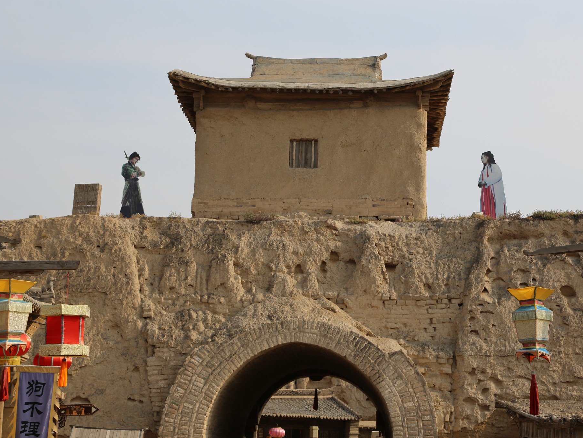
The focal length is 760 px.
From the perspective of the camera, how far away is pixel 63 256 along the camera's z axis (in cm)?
1303

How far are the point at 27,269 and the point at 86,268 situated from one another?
3.65 meters

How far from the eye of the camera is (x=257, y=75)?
16166mm

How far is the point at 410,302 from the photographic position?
497 inches

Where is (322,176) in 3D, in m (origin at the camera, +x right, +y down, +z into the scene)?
(0.60, -0.82, 14.70)

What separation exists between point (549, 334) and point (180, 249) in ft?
20.6

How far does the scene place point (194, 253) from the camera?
13.1m

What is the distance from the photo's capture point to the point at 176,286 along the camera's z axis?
12.8 metres

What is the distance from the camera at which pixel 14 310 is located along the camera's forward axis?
30.7ft

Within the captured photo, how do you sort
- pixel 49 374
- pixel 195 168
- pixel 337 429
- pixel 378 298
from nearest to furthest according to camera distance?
pixel 49 374 → pixel 378 298 → pixel 195 168 → pixel 337 429

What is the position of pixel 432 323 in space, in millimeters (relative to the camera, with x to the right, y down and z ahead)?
(2321, 1720, 12501)

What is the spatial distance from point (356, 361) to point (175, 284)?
336 cm

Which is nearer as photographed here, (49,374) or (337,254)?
(49,374)

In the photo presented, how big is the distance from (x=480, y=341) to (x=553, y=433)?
193 centimetres

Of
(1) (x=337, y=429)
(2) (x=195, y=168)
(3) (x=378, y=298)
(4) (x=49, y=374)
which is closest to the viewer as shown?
(4) (x=49, y=374)

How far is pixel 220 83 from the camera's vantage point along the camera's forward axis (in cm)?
1475

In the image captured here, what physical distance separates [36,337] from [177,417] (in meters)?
2.87

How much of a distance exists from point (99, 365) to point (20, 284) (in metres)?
3.33

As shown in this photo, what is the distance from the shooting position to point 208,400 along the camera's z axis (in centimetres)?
1174

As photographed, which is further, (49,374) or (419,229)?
(419,229)

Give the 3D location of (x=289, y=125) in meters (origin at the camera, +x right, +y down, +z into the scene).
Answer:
(-0.04, -1.85, 14.99)

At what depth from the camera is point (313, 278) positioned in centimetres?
1286

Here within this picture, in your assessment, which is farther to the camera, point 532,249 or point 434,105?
point 434,105
